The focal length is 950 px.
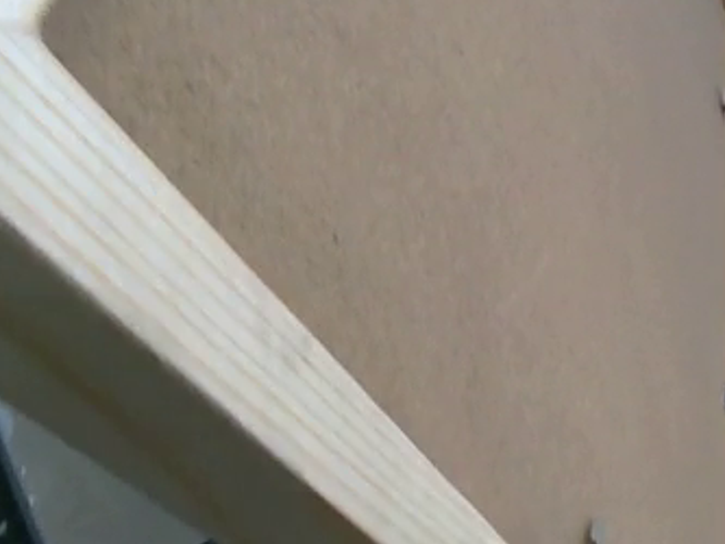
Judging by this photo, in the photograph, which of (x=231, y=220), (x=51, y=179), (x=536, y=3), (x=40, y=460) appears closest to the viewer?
(x=51, y=179)

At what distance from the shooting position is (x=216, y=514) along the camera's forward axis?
0.343 ft

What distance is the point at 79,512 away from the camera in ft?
0.913

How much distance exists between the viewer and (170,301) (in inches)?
3.36

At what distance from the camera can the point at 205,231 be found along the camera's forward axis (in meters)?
0.092

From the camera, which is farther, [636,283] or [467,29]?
[636,283]

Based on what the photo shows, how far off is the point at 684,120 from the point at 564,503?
8.73 inches

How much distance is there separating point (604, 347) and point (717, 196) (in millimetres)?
204

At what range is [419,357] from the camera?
0.466 feet

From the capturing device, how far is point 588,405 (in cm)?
20.8

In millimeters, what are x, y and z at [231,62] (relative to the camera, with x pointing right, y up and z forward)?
(-14, 24, 116)

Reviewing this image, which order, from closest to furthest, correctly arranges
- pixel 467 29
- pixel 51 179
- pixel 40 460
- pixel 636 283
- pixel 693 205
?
1. pixel 51 179
2. pixel 467 29
3. pixel 636 283
4. pixel 40 460
5. pixel 693 205

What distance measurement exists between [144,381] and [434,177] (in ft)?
0.270

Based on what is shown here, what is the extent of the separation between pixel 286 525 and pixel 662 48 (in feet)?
0.962

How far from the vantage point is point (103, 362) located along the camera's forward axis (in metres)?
0.085

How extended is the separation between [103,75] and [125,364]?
2.9 centimetres

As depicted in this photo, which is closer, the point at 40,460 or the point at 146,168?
the point at 146,168

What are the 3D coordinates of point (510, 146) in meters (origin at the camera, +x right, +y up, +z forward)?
(0.030, 0.025, 0.193)

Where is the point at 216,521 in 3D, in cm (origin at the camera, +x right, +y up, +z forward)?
(-1.6, -2.7, 10.6)

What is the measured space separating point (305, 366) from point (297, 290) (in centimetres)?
1.8

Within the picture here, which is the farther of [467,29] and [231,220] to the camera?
[467,29]

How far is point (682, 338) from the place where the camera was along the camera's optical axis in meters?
0.298

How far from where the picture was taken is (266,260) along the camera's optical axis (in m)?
0.113
